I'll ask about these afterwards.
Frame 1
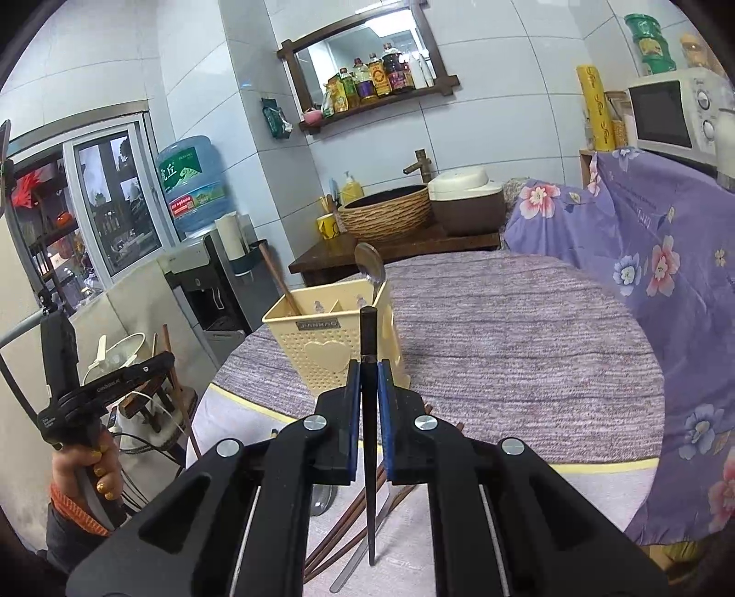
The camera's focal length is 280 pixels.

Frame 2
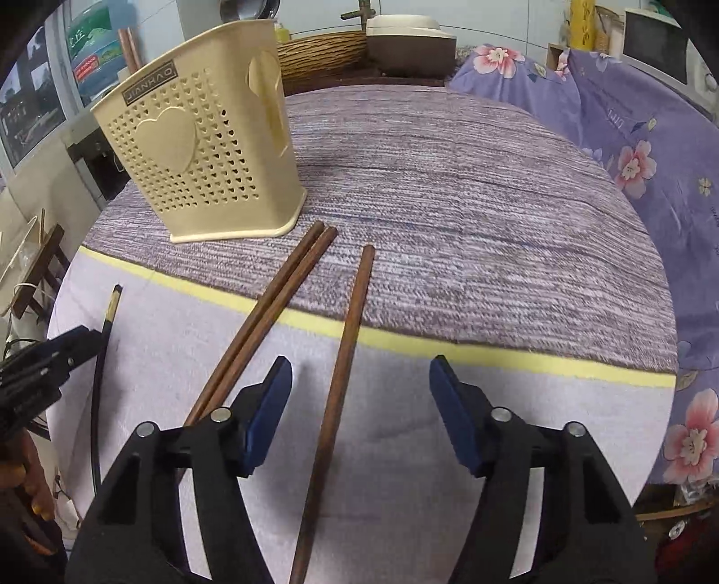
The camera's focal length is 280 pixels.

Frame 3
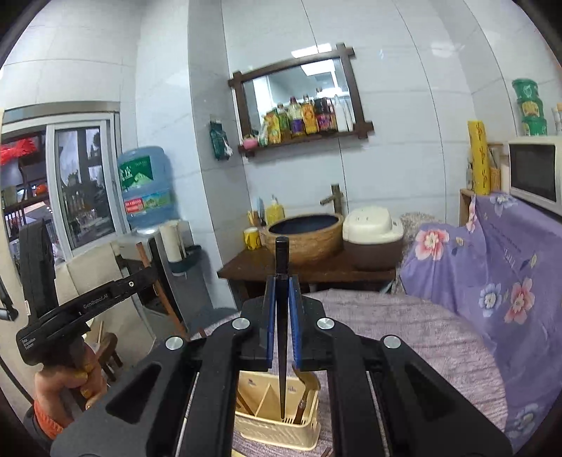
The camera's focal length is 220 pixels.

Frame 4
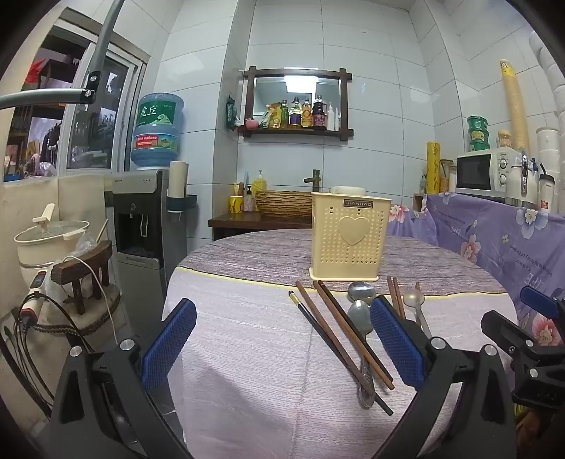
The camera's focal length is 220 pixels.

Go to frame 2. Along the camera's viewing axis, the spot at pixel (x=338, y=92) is 45.0 centimeters out.
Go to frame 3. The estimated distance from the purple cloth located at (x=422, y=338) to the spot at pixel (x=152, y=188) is 112.7 centimeters.
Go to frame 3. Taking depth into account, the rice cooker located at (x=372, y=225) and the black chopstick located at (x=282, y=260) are 62.5 centimeters apart.
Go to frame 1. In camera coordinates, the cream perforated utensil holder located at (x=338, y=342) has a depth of 29.7 centimeters.
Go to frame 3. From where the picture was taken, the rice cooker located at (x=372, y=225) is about 68.5 centimeters away.
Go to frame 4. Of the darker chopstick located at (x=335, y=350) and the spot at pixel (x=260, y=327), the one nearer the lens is the darker chopstick located at (x=335, y=350).
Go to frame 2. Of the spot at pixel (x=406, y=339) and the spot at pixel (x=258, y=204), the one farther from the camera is the spot at pixel (x=258, y=204).
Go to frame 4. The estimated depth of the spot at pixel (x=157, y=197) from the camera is 83.1 centimeters.
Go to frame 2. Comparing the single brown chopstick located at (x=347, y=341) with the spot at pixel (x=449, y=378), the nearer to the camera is the spot at pixel (x=449, y=378).
